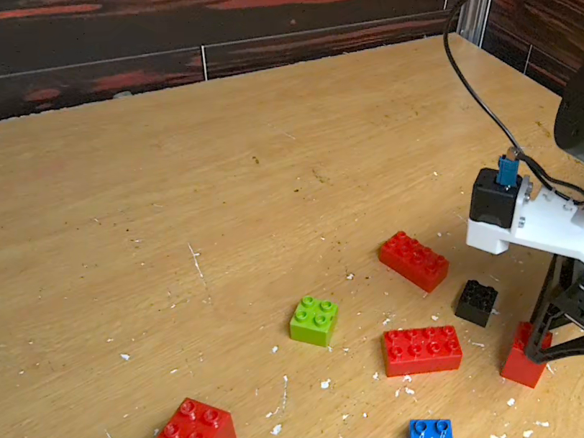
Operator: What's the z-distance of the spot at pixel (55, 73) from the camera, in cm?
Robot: From where the picture was taken, the spot at pixel (55, 73) is about 66.4 cm away.
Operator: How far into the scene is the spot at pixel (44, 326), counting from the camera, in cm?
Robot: From where the picture was taken, the spot at pixel (44, 326) is about 43.8 cm away.
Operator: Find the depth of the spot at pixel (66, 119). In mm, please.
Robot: The camera is separated from the spot at pixel (66, 119) by 654 mm.
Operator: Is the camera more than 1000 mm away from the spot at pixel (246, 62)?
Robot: No.
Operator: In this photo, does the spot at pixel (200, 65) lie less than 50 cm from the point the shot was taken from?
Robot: No.
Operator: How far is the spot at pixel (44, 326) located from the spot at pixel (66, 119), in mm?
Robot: The spot at pixel (66, 119) lies at a distance from the spot at pixel (44, 326) of about 282 mm.
